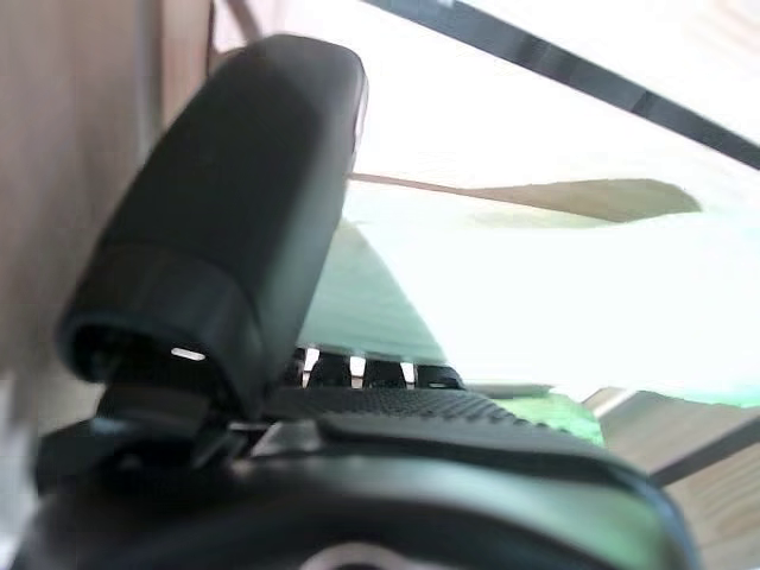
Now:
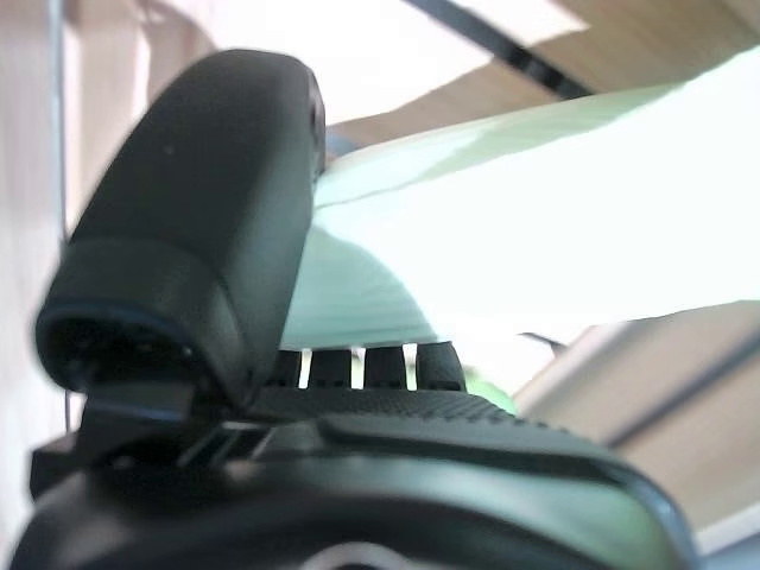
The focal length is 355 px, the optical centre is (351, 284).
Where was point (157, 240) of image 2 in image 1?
on the gripper
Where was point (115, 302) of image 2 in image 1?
on the gripper
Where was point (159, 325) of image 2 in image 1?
on the gripper
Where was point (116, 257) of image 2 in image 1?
on the gripper
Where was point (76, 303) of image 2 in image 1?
on the gripper
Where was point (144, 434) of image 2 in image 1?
on the gripper
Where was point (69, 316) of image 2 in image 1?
on the gripper
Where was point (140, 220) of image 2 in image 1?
on the gripper
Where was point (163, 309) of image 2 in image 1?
on the gripper
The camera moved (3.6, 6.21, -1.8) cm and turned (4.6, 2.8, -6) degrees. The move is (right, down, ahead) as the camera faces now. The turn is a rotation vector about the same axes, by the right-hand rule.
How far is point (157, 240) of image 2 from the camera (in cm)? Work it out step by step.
Same point in image 1: it moves with the camera, so can't triangulate
Depth ≈ 4.8 cm
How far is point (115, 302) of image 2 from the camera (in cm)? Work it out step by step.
Same point in image 1: it moves with the camera, so can't triangulate
Depth ≈ 4.3 cm
